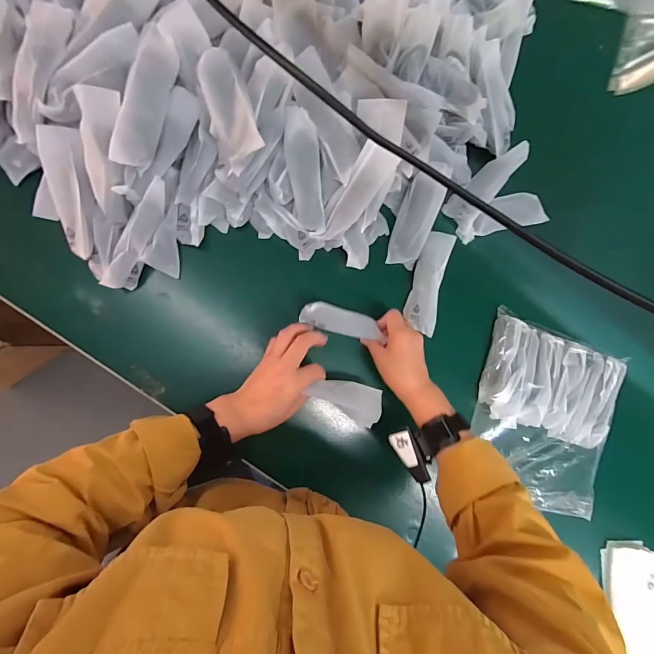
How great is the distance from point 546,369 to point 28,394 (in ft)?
4.652

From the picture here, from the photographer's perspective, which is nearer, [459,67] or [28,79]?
[28,79]

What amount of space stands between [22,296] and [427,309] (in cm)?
55.1

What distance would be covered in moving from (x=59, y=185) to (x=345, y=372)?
44.8cm

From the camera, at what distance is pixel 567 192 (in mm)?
733

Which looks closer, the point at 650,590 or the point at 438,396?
the point at 438,396

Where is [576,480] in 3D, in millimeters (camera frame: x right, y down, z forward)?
(390, 241, 562)

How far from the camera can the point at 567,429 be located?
558 millimetres

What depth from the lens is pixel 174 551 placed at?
215 millimetres

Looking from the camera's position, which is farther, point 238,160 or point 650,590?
point 650,590

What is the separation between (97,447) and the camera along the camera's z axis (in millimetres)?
327

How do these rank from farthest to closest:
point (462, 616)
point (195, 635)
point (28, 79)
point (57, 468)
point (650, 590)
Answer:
point (650, 590) > point (28, 79) > point (57, 468) > point (462, 616) > point (195, 635)

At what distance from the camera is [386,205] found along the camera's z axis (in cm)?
55.9

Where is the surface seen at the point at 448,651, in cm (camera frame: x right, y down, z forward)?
(6.8, 18.1, 20.1)

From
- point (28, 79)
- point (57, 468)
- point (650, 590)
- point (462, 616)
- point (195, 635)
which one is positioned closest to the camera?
point (195, 635)

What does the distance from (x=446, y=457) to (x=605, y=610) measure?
17.1 centimetres

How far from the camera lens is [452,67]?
490mm

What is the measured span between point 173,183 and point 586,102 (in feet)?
2.546

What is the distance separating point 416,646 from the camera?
0.205 m

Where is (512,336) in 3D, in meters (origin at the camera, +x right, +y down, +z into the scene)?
(0.285, 0.015, 0.554)

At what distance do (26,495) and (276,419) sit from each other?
0.746 feet

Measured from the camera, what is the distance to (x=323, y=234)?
0.508 m

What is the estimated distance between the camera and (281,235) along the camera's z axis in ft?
1.695
